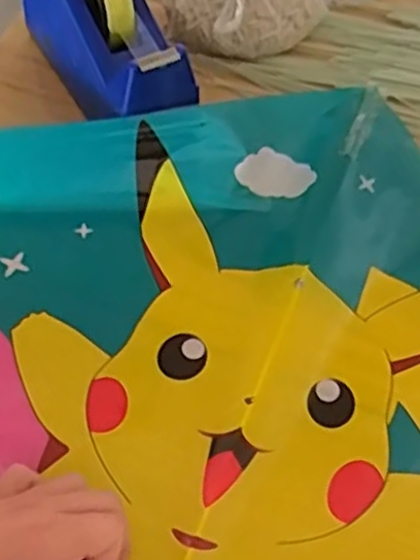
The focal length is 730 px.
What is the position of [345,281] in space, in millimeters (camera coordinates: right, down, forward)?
(104, 2, 567)

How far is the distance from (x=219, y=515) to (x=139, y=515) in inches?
2.00

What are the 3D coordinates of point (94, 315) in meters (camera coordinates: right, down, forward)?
(-0.085, 0.027, 0.533)

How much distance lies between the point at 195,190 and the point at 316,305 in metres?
0.134

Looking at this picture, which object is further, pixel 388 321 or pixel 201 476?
pixel 388 321

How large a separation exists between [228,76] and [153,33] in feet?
0.351

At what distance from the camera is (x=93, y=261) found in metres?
0.563

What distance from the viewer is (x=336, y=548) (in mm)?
447

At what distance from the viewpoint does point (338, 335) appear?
21.00 inches

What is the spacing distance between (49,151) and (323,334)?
24.8 centimetres

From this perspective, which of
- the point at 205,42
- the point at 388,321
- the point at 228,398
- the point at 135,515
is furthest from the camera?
the point at 205,42

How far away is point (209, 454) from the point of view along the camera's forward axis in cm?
47.3

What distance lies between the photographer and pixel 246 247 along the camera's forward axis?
57.6 centimetres

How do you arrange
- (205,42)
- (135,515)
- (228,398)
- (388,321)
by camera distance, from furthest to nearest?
(205,42)
(388,321)
(228,398)
(135,515)

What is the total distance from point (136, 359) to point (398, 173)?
0.872ft

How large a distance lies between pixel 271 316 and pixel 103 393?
133 mm

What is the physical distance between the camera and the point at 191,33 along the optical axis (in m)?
0.688

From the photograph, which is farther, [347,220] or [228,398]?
[347,220]

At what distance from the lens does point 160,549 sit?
0.437 meters

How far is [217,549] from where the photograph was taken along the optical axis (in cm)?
44.0

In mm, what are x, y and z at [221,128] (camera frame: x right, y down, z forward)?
(9, -116, 583)

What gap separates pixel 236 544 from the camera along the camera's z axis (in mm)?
443

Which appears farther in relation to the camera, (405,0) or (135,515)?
(405,0)
